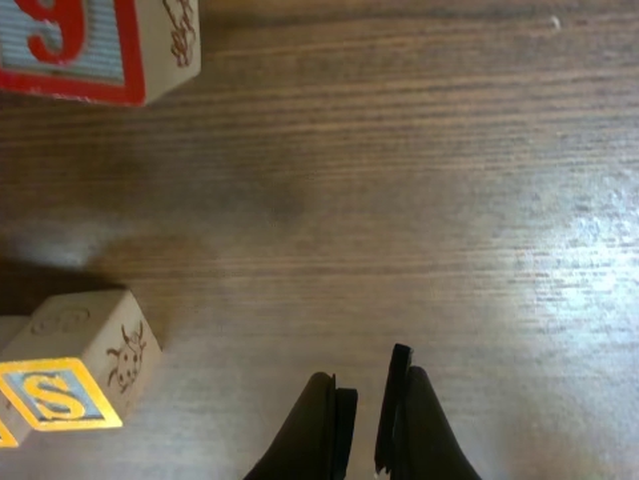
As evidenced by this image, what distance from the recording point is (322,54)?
4.11 inches

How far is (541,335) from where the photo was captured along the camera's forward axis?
0.143m

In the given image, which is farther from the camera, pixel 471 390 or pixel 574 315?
pixel 471 390

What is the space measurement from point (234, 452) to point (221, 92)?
0.155 meters

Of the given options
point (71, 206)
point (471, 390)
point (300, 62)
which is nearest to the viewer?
point (300, 62)

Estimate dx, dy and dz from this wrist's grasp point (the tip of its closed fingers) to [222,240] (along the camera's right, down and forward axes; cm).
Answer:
(-3.4, -3.4, 4.0)

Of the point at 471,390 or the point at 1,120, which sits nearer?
the point at 1,120

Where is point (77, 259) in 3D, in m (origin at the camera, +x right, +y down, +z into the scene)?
(-0.078, 0.006, 0.144)

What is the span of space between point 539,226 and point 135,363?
0.438 ft

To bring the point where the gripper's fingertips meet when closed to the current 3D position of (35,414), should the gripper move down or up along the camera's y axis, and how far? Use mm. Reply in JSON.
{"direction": "down", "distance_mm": 19}

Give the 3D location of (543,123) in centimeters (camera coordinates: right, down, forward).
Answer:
(5.8, -3.0, 10.8)

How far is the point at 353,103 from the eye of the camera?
0.110 meters

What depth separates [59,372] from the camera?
124 millimetres

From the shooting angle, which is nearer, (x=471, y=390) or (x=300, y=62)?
(x=300, y=62)

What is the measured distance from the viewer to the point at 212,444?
190 mm

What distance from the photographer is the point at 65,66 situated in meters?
0.078

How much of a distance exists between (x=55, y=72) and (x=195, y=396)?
0.133 m

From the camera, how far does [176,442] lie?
19.2 centimetres

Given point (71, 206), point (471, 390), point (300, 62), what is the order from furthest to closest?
point (471, 390) → point (71, 206) → point (300, 62)

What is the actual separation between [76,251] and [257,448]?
0.367ft

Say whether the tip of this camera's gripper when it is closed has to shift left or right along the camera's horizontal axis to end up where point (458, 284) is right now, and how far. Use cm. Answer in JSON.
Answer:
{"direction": "right", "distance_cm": 4.0}

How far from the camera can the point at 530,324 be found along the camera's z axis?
0.141 metres

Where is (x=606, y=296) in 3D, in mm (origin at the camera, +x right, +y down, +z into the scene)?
(92, 18, 133)

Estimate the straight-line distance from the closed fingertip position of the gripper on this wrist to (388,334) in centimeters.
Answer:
5.8

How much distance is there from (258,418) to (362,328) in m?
0.065

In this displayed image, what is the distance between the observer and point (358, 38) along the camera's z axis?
102 mm

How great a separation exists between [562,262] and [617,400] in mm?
72
